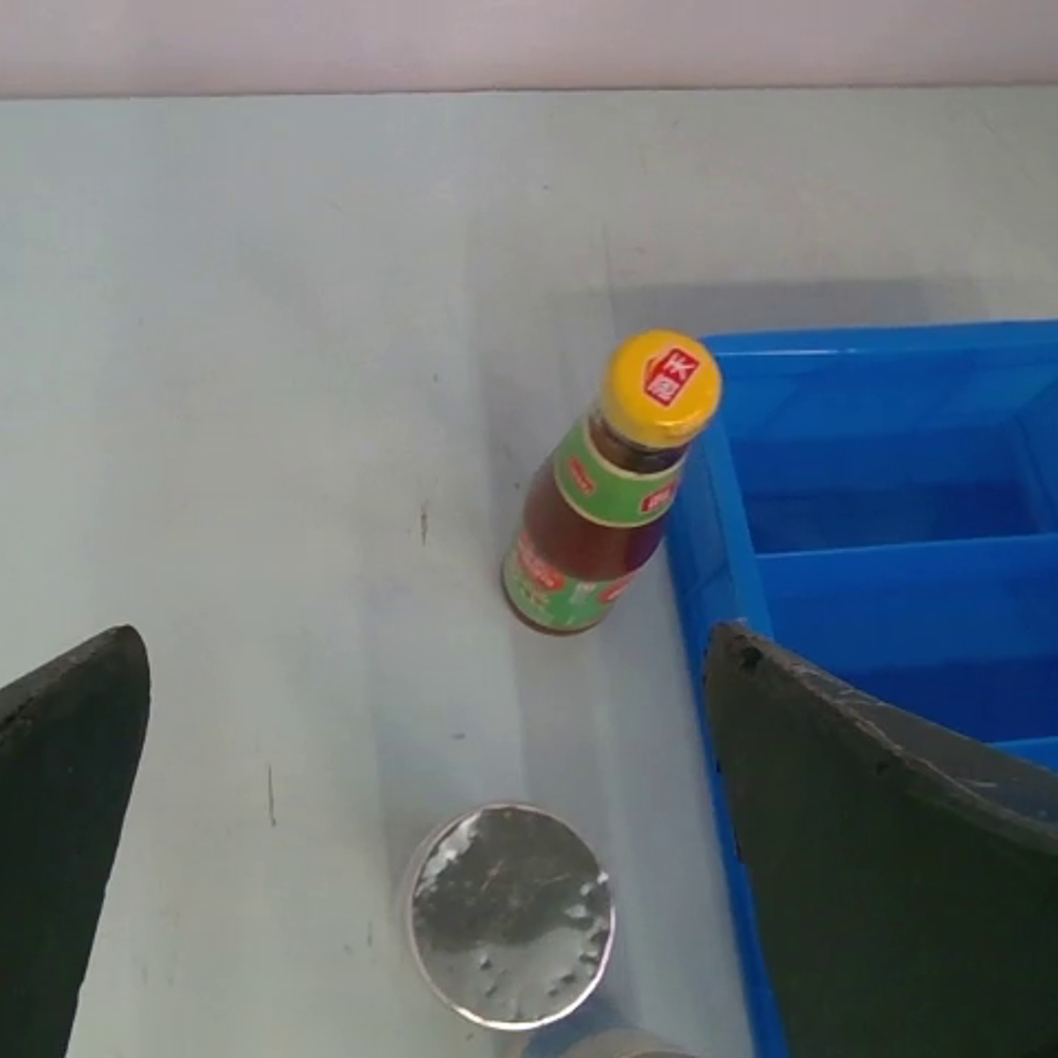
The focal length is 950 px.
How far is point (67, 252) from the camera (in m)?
0.494
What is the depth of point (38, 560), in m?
0.433
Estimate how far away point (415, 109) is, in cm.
54.0
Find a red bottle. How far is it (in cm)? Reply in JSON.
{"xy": [616, 490], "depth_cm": 30.0}
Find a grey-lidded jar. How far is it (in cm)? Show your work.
Position in the image: (510, 913)
Endpoints: (430, 838), (588, 996)
Span in pixels = sqrt((588 - 430)^2 + (996 - 838)^2) = 223 px
Actual span ≈ 5.7 cm
Depth = focal length * actual span / span in pixels = 950 * 5.7 / 223 = 24.3 cm
